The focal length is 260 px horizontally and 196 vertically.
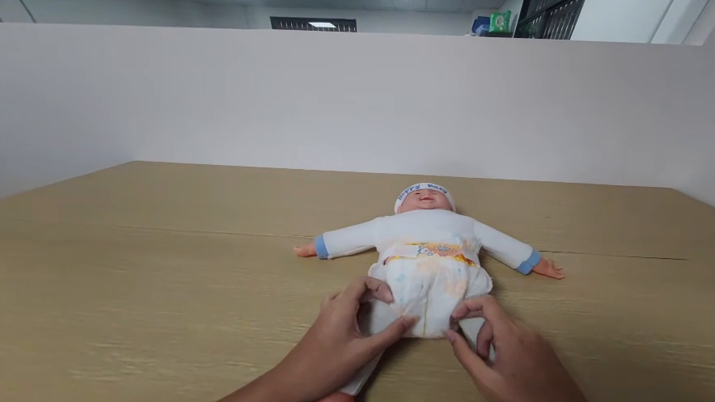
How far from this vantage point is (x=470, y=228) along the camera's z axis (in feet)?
1.409

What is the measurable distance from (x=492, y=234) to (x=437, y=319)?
0.201 metres

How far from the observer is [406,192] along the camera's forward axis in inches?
20.38

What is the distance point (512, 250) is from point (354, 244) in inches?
10.59

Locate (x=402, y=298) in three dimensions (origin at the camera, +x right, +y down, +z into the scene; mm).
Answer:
(56, 149, 317)

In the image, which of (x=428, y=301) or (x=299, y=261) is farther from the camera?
(x=299, y=261)

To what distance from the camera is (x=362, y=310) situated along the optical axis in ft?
1.115

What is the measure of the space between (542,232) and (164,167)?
124.6 centimetres

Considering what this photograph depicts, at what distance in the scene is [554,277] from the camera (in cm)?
40.1

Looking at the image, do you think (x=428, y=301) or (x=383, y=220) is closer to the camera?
(x=428, y=301)

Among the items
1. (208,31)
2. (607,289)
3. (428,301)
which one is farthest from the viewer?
(208,31)

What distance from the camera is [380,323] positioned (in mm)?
324

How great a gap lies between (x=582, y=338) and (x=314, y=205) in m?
0.856

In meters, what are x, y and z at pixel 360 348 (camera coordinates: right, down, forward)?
(0.006, 0.185, 0.274)

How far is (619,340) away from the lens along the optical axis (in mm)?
313

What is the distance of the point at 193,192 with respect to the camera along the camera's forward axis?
1102mm

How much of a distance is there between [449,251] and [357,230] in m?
0.180

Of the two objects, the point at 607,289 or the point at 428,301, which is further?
the point at 607,289

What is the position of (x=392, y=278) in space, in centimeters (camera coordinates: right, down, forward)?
(4.7, 12.6, 33.6)

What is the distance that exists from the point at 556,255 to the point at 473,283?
304 mm

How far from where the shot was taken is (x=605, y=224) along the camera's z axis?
557 mm

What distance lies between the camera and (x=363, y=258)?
1.585ft

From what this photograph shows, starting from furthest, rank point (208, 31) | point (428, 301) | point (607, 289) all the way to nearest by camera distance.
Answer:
point (208, 31), point (607, 289), point (428, 301)
